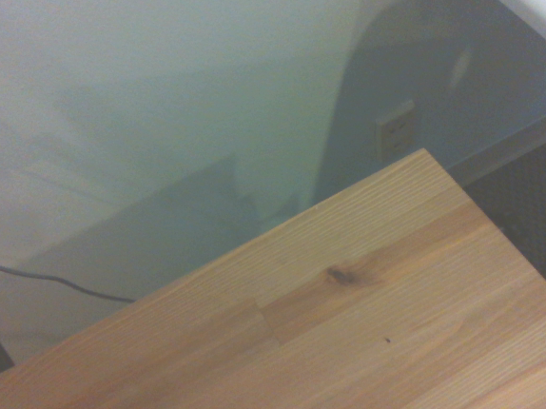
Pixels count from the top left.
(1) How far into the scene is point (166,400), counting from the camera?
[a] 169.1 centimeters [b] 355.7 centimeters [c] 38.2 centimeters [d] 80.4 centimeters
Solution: [c] 38.2 centimeters
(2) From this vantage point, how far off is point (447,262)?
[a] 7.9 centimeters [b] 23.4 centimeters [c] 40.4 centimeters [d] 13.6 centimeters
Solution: [c] 40.4 centimeters
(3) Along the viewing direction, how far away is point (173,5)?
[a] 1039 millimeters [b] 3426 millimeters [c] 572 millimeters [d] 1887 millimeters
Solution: [c] 572 millimeters
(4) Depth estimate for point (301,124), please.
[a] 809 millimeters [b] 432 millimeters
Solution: [a] 809 millimeters
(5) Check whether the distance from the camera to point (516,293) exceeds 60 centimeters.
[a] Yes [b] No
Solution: [b] No
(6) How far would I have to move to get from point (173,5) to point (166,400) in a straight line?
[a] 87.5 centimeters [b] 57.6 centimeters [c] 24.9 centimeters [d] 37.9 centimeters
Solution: [d] 37.9 centimeters
